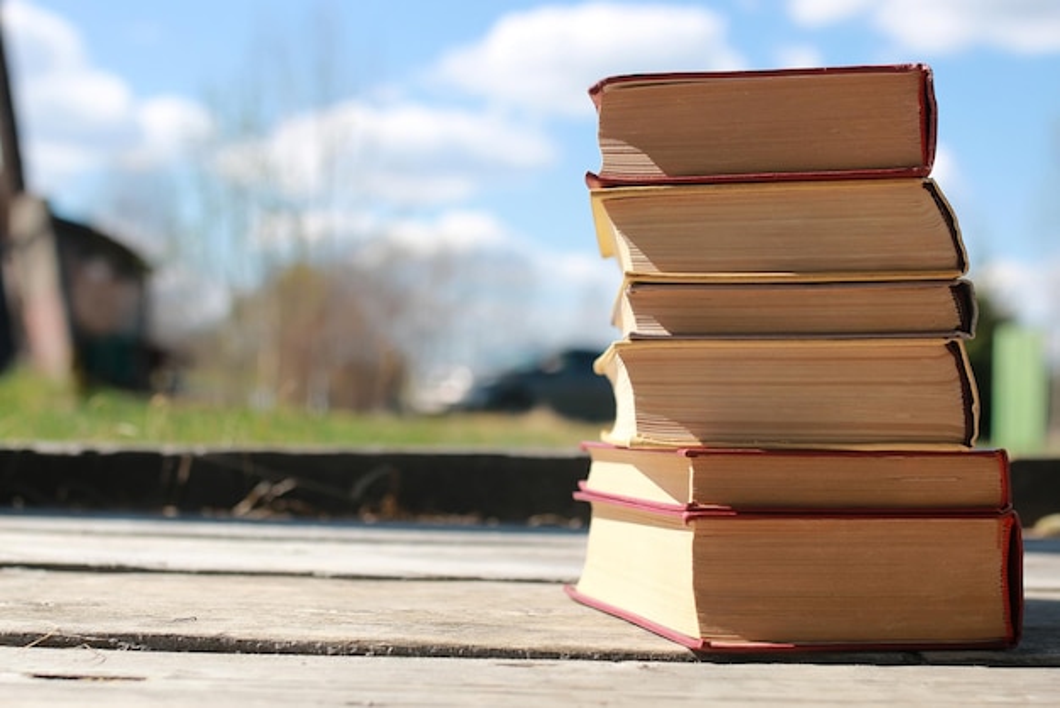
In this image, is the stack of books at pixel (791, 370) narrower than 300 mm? yes
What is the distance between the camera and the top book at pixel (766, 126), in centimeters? 75.9
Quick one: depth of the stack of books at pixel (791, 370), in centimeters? 74.4
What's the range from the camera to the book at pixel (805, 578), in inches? 28.7
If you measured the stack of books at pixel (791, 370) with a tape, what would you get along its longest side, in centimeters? 22.2
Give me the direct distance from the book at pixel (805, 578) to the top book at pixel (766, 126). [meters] 0.177
